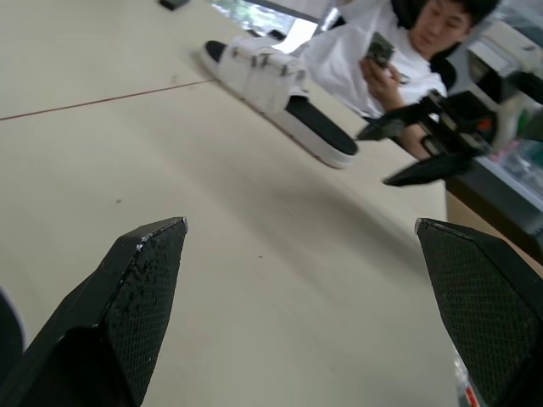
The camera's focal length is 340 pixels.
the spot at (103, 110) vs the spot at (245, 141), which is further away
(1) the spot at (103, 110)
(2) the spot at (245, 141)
(2) the spot at (245, 141)
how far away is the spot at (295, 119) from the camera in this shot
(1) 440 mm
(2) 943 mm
(1) 440 mm
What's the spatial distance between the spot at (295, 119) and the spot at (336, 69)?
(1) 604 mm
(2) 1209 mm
(1) 604 mm
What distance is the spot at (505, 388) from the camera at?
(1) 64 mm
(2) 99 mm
(1) 64 mm
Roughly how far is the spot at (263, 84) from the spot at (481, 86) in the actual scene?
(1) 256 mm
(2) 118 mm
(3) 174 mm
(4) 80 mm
(1) 256 mm
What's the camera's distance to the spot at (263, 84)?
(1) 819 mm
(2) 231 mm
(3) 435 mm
(3) 435 mm
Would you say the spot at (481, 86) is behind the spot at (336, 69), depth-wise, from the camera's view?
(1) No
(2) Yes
(1) No
